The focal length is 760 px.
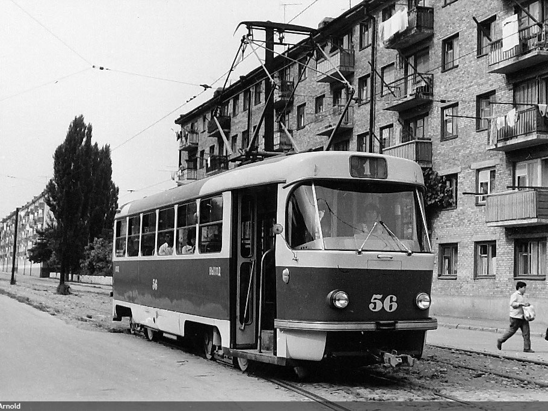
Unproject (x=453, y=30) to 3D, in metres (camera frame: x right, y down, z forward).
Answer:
(7.78, -7.57, 32.99)

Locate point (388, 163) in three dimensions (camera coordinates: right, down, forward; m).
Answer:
(1.60, -0.59, 10.67)

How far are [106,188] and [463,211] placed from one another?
47.3 metres

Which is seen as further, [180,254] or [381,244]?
[180,254]

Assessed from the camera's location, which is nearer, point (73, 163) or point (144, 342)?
point (144, 342)

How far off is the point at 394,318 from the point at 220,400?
105 inches

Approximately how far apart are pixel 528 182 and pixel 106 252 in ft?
167

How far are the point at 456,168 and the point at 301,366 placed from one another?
77.5 feet

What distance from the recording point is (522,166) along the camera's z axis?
28.8 m

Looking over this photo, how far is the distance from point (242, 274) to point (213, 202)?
1.53 metres

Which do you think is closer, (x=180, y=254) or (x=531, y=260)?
(x=180, y=254)

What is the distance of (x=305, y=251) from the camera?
9.96m

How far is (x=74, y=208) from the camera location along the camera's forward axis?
49891mm

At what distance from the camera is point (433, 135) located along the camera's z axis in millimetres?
34148

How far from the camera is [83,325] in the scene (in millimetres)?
20131

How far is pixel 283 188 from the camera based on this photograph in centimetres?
1051

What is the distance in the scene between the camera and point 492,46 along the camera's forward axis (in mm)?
29896

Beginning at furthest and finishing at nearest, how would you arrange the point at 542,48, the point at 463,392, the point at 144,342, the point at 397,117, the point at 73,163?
1. the point at 73,163
2. the point at 397,117
3. the point at 542,48
4. the point at 144,342
5. the point at 463,392

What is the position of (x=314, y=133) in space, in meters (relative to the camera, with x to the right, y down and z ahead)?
(2.39, -4.28, 45.09)

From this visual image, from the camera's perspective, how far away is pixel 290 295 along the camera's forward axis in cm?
1016

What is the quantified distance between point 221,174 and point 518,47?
18.9 metres

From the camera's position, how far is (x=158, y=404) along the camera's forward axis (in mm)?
8541

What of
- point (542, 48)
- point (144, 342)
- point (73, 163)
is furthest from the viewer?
point (73, 163)
